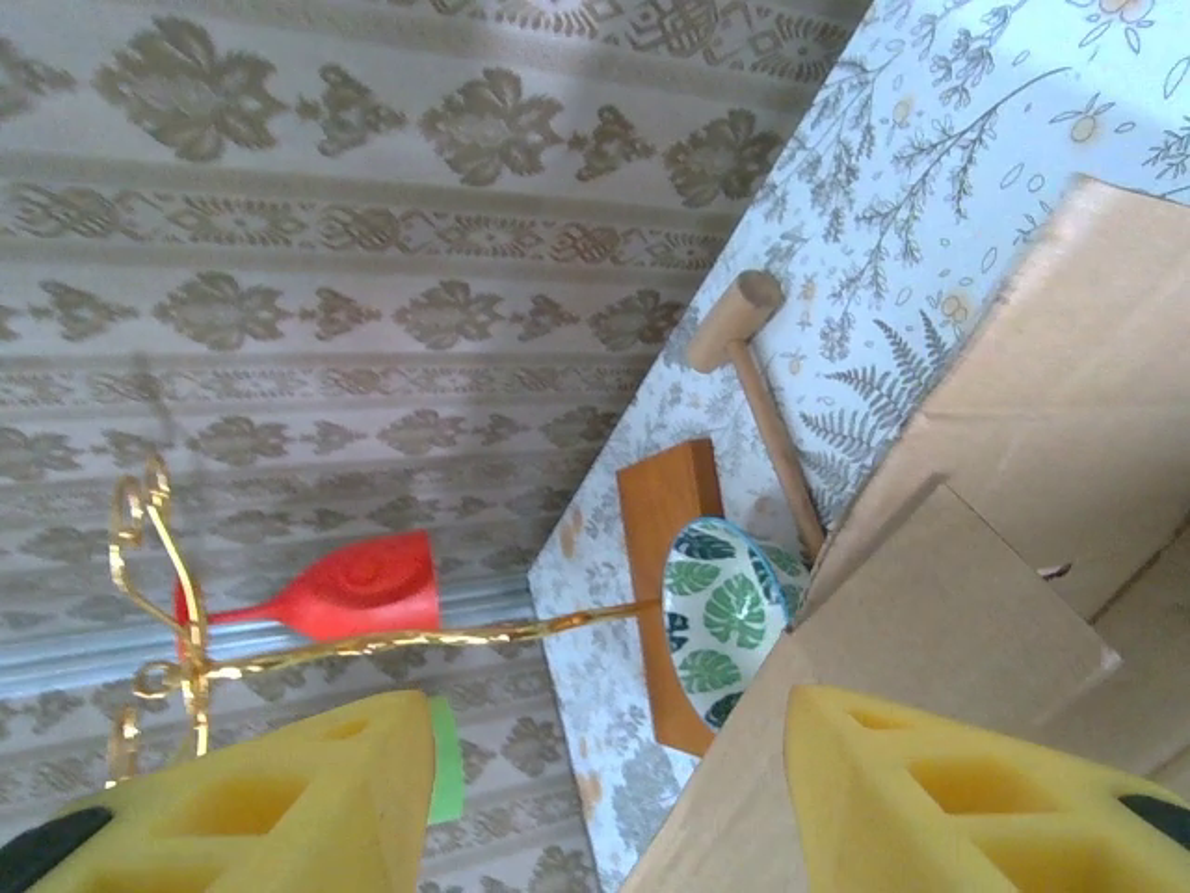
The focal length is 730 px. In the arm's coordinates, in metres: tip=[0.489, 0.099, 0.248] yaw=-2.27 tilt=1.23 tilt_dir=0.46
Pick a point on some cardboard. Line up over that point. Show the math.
Cardboard: pixel (967, 559)
Where the gripper would land: (1043, 638)
Error right in the image: about -0.015 m
Error up in the image: about 0.011 m
Image right, in the arm's axes = (cos(yaw), sin(yaw)) = (cos(-2.27), sin(-2.27)) = (-0.644, -0.765)
Image up, in the arm's axes = (-sin(yaw), cos(yaw)) = (0.765, -0.644)
Move = error right * image right + error up * image up = -0.015 * (-0.644, -0.765) + 0.011 * (0.765, -0.644) = (0.018, 0.004) m
Goal = tip + move = (0.489, 0.099) + (0.018, 0.004) = (0.507, 0.103) m
Length of the move = sqrt(0.018^2 + 0.004^2) = 0.018 m
Already lined up (within 0.02 m)? 0.018 < 0.02, so yes
